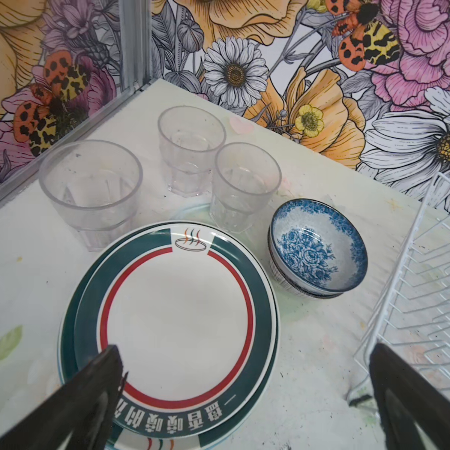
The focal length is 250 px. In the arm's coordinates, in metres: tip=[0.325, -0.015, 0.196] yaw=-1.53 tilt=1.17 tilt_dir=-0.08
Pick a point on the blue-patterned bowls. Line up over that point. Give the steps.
Blue-patterned bowls: at (319, 248)
Going straight down, the gripper lands at: (192, 405)
Error right in the picture ~ 0.146 m
Error up in the picture ~ 0.162 m
Picture right, in the arm's axes = (cos(yaw), sin(yaw)) = (cos(-1.53), sin(-1.53)) = (0.041, -0.999)
Picture up, in the arm's axes = (-sin(yaw), cos(yaw)) = (0.999, 0.041)
Move = error right * picture right + error up * picture up = 0.146 * (0.041, -0.999) + 0.162 * (0.999, 0.041) = (0.168, -0.139) m
New position = tip + move = (0.325, -0.015) + (0.168, -0.139) = (0.493, -0.154) m
Distance to move = sqrt(0.168**2 + (-0.139)**2) = 0.218 m
Already lined up (within 0.02 m)? 0.218 >= 0.02, so no
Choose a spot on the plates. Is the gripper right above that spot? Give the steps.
Plates: at (176, 323)
Going straight down, the gripper lands at: (192, 405)
Error right in the picture ~ -0.022 m
Error up in the picture ~ 0.062 m
Picture right, in the arm's axes = (cos(yaw), sin(yaw)) = (cos(-1.53), sin(-1.53)) = (0.041, -0.999)
Picture up, in the arm's axes = (-sin(yaw), cos(yaw)) = (0.999, 0.041)
Move = error right * picture right + error up * picture up = -0.022 * (0.041, -0.999) + 0.062 * (0.999, 0.041) = (0.061, 0.025) m
New position = tip + move = (0.325, -0.015) + (0.061, 0.025) = (0.386, 0.010) m
Distance to move = sqrt(0.061**2 + 0.025**2) = 0.066 m
Lined up (within 0.02 m)? 0.066 >= 0.02, so no
